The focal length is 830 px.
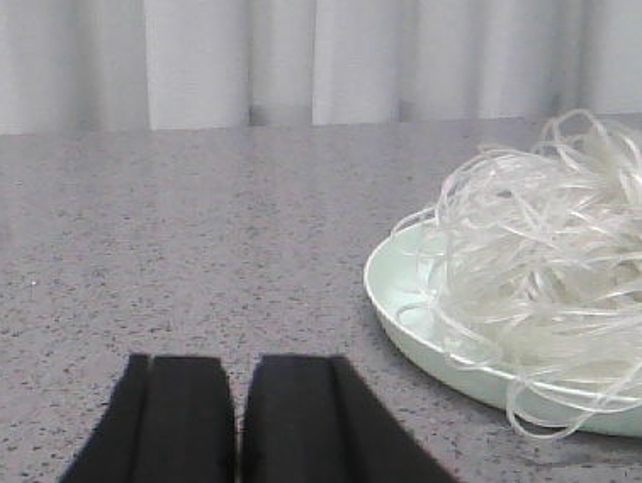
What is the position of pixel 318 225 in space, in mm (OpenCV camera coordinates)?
(-2, -9, 479)

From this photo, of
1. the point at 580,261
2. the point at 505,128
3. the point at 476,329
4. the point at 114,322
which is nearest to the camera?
the point at 580,261

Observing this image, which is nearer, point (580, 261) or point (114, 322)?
point (580, 261)

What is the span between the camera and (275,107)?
2.442 ft

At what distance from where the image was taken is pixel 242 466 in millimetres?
98

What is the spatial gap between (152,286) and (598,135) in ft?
0.687

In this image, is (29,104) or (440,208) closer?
(440,208)

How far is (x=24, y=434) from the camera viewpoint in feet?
0.933

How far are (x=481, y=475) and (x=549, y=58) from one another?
539 mm

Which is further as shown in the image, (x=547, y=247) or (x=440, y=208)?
(x=440, y=208)

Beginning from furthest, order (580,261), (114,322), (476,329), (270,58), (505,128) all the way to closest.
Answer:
1. (270,58)
2. (505,128)
3. (114,322)
4. (476,329)
5. (580,261)

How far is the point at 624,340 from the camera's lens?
0.278 meters

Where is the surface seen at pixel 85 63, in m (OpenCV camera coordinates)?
(-0.206, -0.156, 0.712)

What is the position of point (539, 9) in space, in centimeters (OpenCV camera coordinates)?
(17.8, -19.0, 70.2)

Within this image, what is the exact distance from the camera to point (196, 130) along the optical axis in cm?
70.8

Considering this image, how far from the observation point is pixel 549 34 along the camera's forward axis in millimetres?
724

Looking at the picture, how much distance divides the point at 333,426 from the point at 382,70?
633mm

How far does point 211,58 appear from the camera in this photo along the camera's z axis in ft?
2.282

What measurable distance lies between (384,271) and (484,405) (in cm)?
8.9

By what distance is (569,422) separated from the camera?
0.934ft

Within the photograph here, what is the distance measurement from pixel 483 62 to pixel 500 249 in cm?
43.0

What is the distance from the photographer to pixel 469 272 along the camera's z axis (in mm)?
325

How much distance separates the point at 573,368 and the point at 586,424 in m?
0.018
